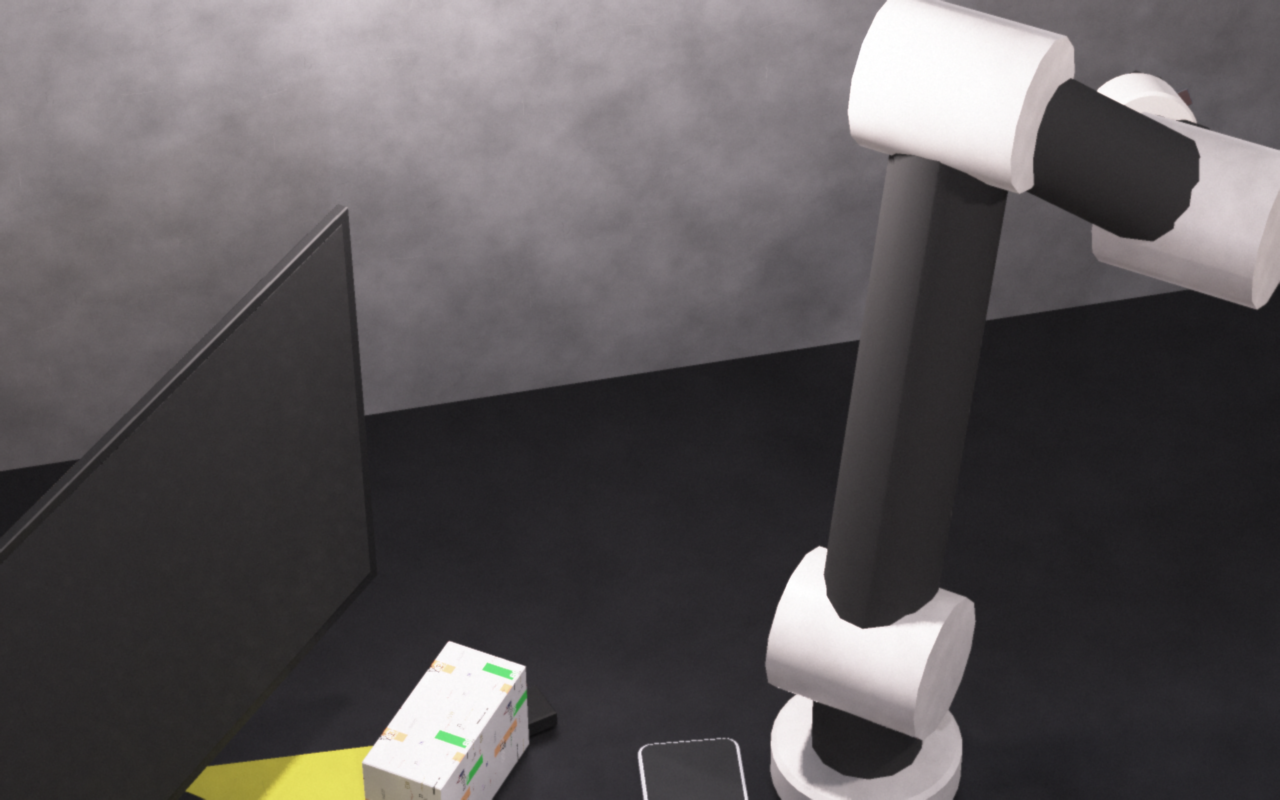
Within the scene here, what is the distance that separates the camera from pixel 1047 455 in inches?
113.47

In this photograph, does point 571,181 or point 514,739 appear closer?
point 514,739

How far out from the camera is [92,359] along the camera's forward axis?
111.35 inches

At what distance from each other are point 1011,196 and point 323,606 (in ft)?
2.344

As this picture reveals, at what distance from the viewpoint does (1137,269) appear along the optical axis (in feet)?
7.970

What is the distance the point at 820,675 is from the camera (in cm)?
250.7

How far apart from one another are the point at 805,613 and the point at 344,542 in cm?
32.9

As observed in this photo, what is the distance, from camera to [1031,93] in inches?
90.10

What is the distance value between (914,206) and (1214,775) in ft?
1.759

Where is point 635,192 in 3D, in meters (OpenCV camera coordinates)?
(-0.004, -0.163, 2.840)

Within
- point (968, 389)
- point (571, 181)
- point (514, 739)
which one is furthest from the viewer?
point (571, 181)

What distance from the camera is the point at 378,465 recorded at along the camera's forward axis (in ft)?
9.453

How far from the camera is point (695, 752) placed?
2631mm

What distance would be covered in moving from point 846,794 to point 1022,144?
520mm

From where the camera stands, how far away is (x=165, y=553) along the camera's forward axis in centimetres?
232.5

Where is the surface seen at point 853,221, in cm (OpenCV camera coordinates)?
(17.1, -14.3, 290.8)

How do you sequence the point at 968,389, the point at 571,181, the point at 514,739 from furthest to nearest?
the point at 571,181 → the point at 514,739 → the point at 968,389

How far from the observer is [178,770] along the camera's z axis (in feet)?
7.997

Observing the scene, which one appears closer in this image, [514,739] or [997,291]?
[514,739]

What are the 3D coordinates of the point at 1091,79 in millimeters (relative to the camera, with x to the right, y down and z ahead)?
(357, -254, 2868)

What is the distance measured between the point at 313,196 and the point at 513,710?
1.466 ft

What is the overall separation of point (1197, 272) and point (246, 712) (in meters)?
0.715
